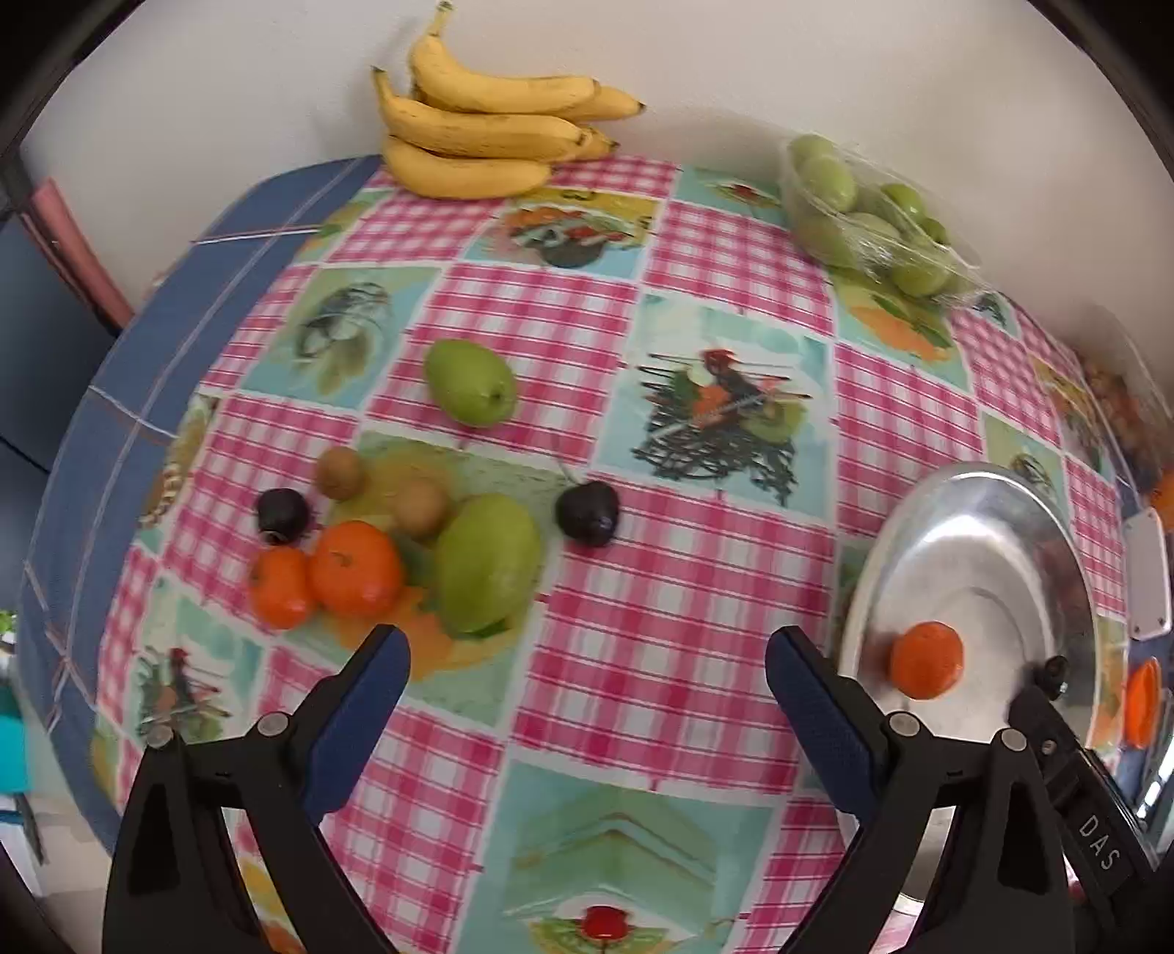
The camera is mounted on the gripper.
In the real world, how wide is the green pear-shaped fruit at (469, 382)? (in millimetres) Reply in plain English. The green pear-shaped fruit at (469, 382) has a width of 36mm.
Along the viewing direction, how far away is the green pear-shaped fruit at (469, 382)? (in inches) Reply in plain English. The z-distance from the camera to the green pear-shaped fruit at (469, 382) is 7.4in.
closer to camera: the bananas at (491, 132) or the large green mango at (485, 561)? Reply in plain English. Depth-wise, of the bananas at (491, 132) and the large green mango at (485, 561), the nearer is the large green mango.
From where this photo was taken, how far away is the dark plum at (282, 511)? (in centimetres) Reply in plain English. From the viewpoint of this photo, the dark plum at (282, 511) is 18.1cm away.
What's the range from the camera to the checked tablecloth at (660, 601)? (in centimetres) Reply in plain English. Relative to the camera, the checked tablecloth at (660, 601) sits at a depth of 18.4cm.
